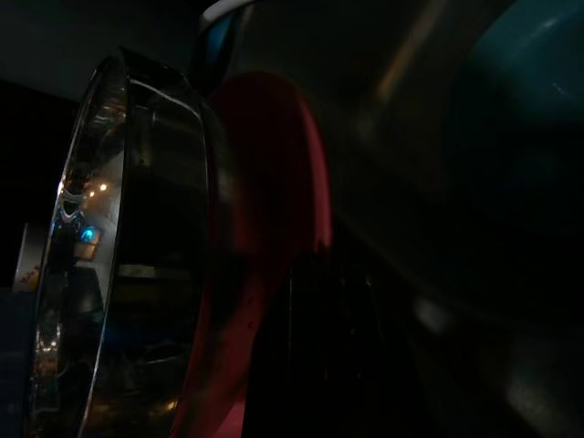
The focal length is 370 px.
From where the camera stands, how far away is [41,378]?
0.611 feet

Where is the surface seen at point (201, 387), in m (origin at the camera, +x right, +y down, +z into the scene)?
(-0.027, 0.049, 0.106)

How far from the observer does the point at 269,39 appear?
0.334 metres

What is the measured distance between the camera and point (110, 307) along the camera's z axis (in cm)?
8.9

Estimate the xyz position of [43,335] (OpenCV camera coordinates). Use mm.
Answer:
(-136, 64, 198)

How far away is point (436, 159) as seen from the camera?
33.2 centimetres

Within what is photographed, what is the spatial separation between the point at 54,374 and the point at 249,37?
0.292 metres

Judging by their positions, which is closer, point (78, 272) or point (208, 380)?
point (208, 380)

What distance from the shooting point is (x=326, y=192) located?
110 millimetres

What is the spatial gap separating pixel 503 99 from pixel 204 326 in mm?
288

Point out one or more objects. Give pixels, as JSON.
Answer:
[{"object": "mat", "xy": [273, 220]}]

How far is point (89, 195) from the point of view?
218 millimetres

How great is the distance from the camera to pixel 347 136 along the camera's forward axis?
37.5 centimetres

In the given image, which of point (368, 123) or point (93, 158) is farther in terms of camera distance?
point (368, 123)

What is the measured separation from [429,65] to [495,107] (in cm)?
8.4

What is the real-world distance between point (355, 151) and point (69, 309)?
27.3 cm

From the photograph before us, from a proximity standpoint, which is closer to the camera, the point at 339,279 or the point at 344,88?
the point at 339,279

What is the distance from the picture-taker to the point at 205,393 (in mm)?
109
